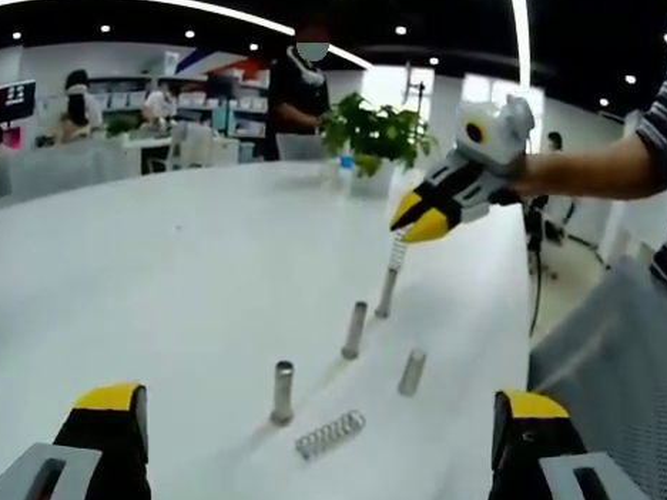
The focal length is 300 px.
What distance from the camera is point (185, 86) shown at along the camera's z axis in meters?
3.857

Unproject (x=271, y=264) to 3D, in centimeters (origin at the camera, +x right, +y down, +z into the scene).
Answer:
(-9.0, 2.1, 43.1)

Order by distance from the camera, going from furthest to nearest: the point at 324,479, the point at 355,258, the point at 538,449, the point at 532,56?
the point at 532,56 → the point at 355,258 → the point at 324,479 → the point at 538,449

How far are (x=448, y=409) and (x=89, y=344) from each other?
1.121 ft

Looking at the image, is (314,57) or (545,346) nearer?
(545,346)

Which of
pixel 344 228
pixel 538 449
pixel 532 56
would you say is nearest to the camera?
pixel 538 449

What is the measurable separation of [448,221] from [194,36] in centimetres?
546.3

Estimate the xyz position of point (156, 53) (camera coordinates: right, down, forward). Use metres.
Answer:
(-2.764, -3.098, 3.386)

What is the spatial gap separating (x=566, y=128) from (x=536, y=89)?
75.2cm

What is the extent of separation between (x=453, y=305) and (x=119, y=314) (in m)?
0.416

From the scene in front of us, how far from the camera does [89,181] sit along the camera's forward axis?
2.599 feet

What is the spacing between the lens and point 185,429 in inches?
6.73

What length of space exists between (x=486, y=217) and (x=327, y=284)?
76.9cm

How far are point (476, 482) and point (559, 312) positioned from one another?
93.64 inches

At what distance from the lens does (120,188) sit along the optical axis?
0.755m

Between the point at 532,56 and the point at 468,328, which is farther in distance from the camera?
the point at 532,56

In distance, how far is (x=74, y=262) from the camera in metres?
0.338

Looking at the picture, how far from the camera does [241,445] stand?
17.1cm

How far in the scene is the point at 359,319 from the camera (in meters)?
0.257

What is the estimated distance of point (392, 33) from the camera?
3.779m

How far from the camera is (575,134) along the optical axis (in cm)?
318.7

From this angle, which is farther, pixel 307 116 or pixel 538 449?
pixel 307 116

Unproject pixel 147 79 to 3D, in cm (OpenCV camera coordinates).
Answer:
(-279.0, -259.1, 338.3)
